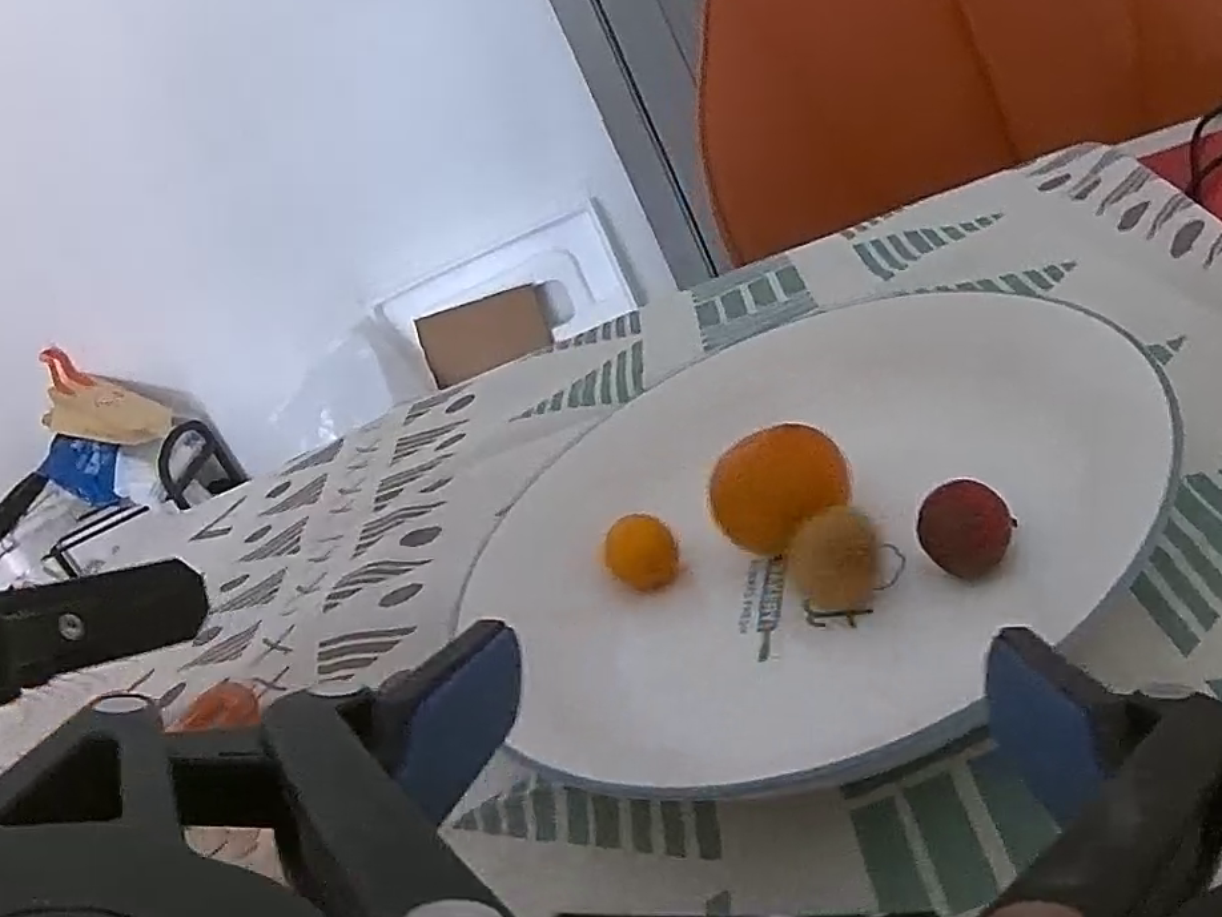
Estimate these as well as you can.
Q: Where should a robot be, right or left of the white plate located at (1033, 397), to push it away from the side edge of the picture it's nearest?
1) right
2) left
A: 1)
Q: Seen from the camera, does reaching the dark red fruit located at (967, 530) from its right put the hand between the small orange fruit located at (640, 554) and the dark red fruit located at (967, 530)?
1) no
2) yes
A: 1)
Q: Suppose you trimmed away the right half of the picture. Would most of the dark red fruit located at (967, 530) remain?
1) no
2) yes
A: 1)
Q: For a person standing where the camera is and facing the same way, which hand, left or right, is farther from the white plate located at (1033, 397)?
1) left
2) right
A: 1)
